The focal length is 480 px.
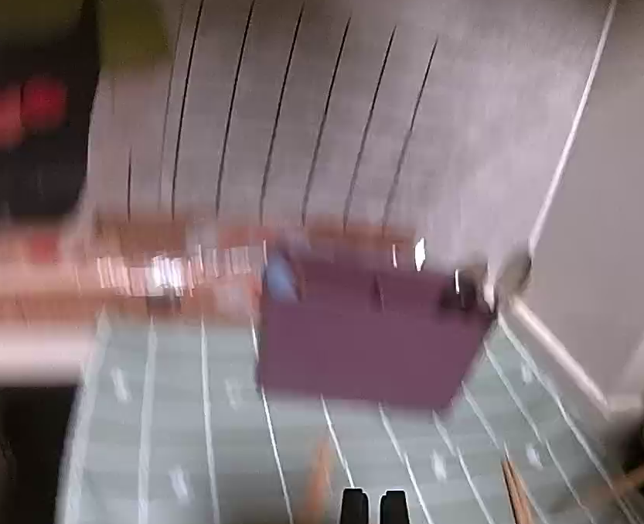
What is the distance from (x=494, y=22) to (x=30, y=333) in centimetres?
52.9

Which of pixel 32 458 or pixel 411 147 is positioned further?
pixel 411 147

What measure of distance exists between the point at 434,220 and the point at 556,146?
0.164 metres

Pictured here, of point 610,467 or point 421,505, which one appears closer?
point 421,505

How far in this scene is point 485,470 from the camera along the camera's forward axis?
1.135 ft

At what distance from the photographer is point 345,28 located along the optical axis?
0.379 meters

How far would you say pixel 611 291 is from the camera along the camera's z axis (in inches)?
15.62

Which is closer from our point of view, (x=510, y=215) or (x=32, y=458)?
(x=32, y=458)

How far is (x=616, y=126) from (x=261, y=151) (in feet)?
1.129

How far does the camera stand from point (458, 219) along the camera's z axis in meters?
0.488

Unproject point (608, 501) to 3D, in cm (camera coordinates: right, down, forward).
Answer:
(24.8, 19.5, 31.7)

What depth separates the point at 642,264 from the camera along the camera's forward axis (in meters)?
0.363

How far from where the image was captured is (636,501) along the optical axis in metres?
0.307

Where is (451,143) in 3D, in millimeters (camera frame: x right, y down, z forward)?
(122, -120, 447)

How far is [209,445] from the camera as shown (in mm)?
327

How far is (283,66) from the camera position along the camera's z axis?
384mm

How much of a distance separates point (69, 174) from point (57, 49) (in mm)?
114

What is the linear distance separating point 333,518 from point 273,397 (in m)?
0.129

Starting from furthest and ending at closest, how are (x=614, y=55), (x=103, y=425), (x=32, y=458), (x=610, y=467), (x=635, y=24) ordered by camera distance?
(x=614, y=55)
(x=635, y=24)
(x=610, y=467)
(x=103, y=425)
(x=32, y=458)

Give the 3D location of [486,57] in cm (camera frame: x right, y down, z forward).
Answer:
(14.9, -20.5, 41.3)

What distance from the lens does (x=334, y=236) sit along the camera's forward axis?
46.6 centimetres

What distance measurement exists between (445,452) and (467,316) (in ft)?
0.386

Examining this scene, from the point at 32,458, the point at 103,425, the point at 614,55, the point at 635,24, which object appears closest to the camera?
the point at 32,458
